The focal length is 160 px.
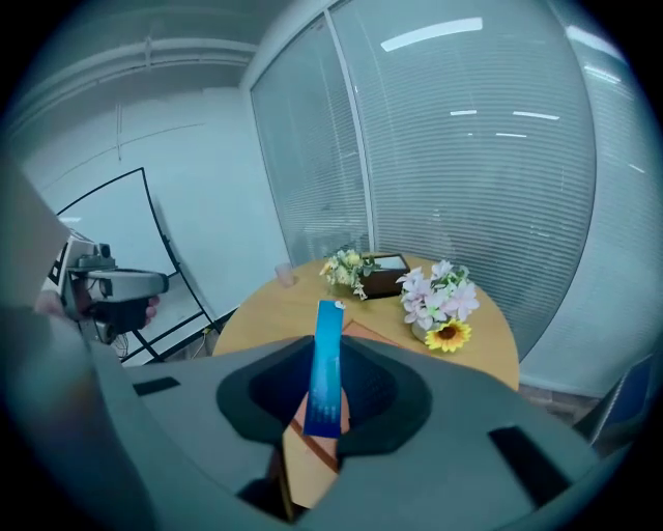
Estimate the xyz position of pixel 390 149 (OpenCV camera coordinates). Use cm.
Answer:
(29.6, -56.6, 66.4)

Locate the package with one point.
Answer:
[326, 363]

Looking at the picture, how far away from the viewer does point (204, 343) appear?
4.644 feet

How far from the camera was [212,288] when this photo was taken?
1496mm

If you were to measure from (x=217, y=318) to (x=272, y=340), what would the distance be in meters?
1.68

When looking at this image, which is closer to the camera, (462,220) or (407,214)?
(462,220)

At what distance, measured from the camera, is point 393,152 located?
66.3 centimetres

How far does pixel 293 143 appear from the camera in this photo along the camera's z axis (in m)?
1.06

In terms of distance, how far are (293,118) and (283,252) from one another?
140.7 cm

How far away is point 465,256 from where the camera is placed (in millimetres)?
631

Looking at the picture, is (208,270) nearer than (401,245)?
No

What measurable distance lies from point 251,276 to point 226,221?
0.68 m

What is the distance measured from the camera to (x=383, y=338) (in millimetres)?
334

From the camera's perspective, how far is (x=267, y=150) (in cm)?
131.1

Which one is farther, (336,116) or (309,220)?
(309,220)

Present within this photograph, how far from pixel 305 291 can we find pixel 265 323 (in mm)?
215

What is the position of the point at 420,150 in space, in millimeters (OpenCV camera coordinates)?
(409, -513, 577)

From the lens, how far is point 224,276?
1.55 meters
